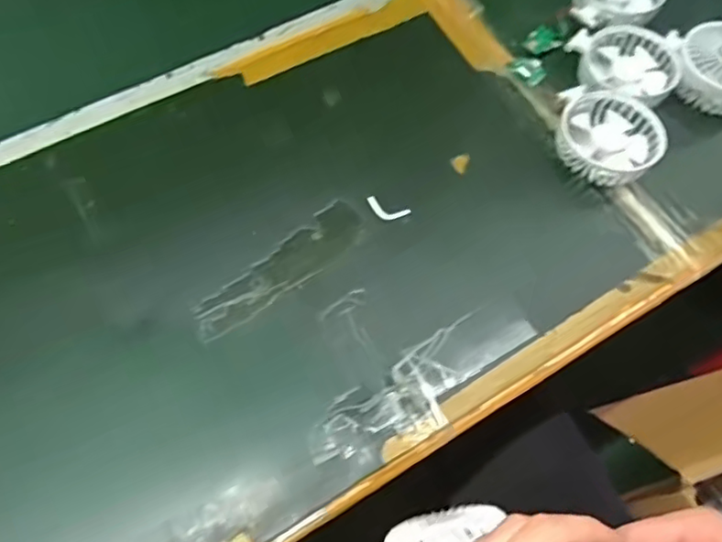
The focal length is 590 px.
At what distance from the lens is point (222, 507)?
42.0cm

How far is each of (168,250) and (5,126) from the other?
47.42 inches

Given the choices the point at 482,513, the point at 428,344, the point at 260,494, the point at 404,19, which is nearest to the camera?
the point at 482,513

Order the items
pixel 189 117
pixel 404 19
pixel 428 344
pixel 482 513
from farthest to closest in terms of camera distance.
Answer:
pixel 404 19 → pixel 189 117 → pixel 428 344 → pixel 482 513

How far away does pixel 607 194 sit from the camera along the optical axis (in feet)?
1.729

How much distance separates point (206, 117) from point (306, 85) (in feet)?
0.341

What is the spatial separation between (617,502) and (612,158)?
32.4cm

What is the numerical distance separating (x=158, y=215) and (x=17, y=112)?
3.939 feet

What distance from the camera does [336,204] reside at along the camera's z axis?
1.685 ft

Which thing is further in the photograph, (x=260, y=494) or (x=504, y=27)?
(x=504, y=27)

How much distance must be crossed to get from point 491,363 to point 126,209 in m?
0.333

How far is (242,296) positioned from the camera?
1.589 feet

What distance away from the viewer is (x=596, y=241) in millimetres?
534

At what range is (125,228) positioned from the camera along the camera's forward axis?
51.3 centimetres

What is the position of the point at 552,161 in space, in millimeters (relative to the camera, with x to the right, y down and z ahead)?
(175, -100, 542)

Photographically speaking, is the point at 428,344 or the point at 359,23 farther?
the point at 359,23

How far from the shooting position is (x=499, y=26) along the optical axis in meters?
0.646

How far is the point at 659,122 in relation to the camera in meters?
0.523

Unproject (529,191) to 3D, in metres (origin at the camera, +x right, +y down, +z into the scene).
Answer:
(0.160, -0.075, 0.565)

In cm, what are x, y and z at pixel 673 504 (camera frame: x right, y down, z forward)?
(32.2, 24.0, 61.0)

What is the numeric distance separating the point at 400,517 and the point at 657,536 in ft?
1.200

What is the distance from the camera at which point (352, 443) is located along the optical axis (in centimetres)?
43.5
